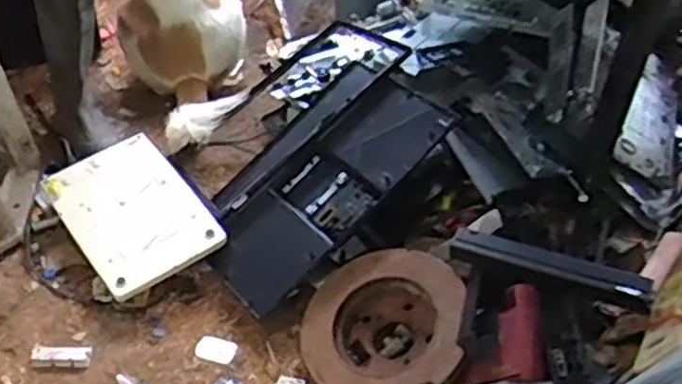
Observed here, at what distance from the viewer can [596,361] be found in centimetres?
106.3

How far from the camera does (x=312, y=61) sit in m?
1.50

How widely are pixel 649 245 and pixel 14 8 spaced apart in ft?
4.52

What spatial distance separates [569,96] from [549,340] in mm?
374

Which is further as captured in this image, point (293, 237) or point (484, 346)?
point (293, 237)

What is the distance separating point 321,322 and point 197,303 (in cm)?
22.2

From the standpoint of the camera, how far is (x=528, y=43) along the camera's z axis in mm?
1369

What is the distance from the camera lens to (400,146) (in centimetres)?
118.4

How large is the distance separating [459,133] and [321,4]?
727 mm

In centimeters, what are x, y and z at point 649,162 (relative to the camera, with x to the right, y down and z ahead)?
(48.2, -4.6, 123.5)

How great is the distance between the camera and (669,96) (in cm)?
132.6

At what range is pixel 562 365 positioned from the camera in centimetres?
96.5

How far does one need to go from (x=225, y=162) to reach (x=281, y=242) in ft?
1.10

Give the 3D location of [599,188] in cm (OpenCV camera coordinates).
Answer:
(38.6, -0.4, 116.7)

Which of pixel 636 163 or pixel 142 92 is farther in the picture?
pixel 142 92

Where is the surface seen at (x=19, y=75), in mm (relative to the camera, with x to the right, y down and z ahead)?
(-728, -265, 1621)

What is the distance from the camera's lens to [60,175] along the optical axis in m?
1.28

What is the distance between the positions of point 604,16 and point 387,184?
1.444 feet

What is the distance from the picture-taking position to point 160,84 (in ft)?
4.96

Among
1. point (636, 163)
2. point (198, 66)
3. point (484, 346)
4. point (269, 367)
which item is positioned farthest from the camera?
point (198, 66)

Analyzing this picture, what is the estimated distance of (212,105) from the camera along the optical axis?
138.2cm

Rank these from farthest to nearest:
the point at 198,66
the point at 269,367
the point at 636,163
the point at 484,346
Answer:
the point at 198,66
the point at 636,163
the point at 269,367
the point at 484,346

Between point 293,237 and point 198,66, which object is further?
point 198,66
